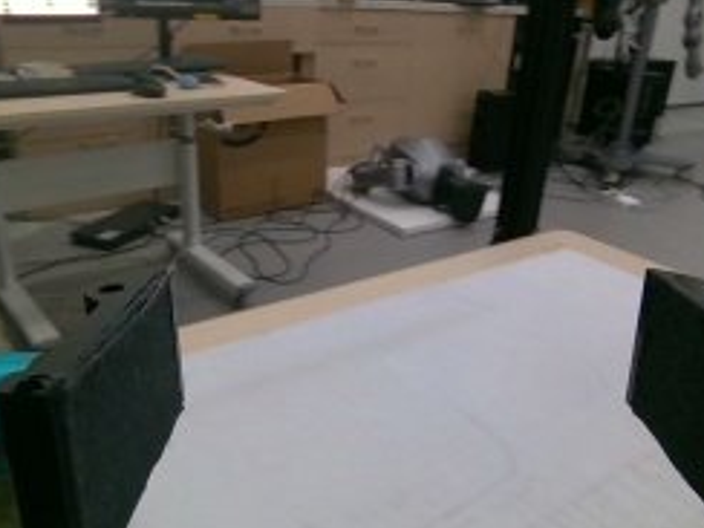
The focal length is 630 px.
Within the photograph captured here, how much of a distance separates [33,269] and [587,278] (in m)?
1.934

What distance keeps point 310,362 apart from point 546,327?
218 mm

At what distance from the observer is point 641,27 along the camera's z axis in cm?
332.0

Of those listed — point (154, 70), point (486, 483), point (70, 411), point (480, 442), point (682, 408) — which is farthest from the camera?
point (154, 70)

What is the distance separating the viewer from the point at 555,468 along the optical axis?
0.394 metres

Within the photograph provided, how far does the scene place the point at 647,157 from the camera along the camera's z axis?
3492mm

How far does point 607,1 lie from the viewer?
325.8 cm

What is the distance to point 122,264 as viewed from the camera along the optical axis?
2.148m

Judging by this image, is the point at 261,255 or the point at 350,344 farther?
the point at 261,255

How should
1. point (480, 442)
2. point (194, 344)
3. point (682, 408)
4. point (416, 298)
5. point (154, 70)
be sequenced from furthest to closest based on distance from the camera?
point (154, 70) → point (416, 298) → point (194, 344) → point (480, 442) → point (682, 408)

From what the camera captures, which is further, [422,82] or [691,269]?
[422,82]

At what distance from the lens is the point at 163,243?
230.9cm

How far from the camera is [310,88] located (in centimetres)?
253.9

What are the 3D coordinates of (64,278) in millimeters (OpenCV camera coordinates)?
(-941, 48, 2033)

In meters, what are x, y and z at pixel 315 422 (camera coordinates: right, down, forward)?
(-0.025, 0.108, 0.423)

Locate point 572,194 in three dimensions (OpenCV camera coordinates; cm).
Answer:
(109.5, -34.3, 313.1)

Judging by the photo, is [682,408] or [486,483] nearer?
[682,408]

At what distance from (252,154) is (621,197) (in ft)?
6.065

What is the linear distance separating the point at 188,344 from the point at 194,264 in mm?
1635

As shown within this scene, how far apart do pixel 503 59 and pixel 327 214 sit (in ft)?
5.174

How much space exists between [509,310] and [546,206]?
2.483 meters

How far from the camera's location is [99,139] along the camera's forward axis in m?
2.214

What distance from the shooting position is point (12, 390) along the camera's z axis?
2.48 inches
